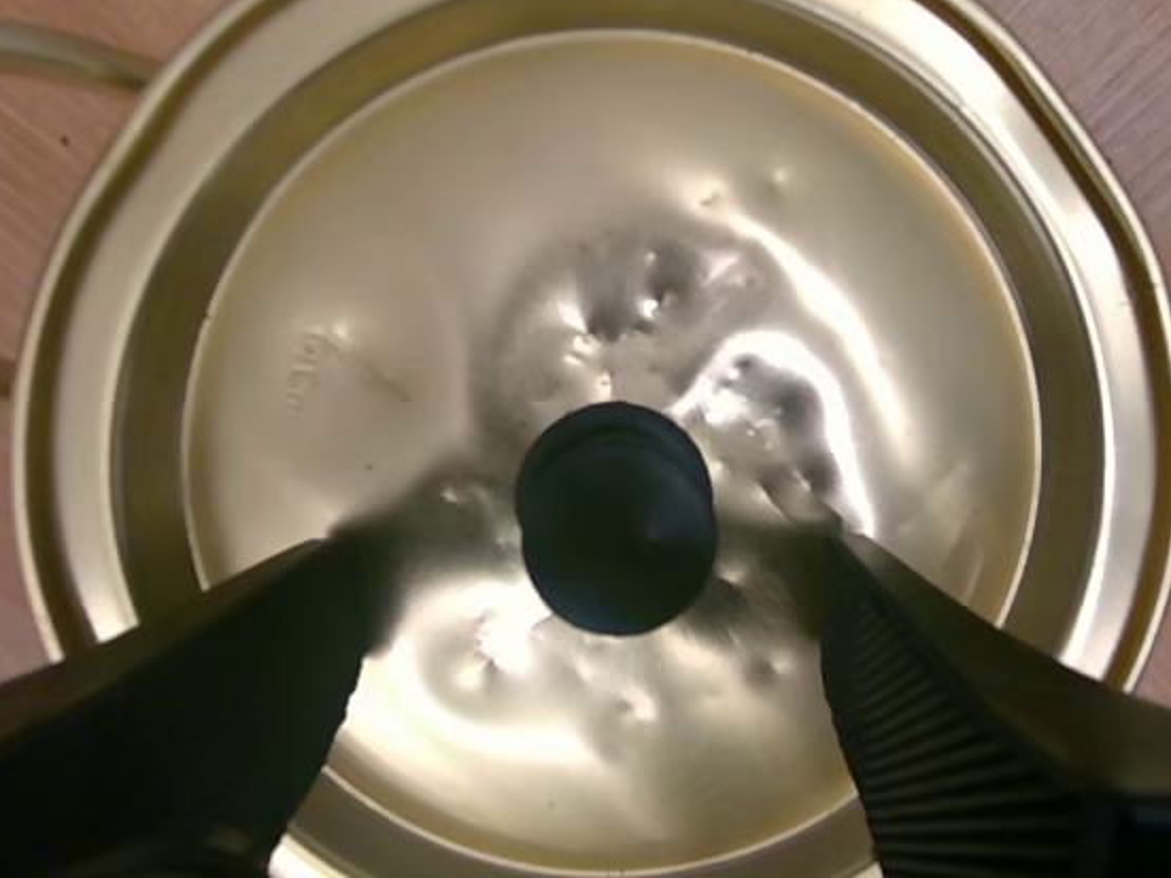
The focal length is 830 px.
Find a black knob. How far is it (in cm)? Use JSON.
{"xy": [617, 519], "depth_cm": 9.6}
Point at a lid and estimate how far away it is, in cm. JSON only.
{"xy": [874, 283], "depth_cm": 12.3}
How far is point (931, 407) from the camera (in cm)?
12.5
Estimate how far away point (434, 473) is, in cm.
12.0
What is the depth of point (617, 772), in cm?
12.8
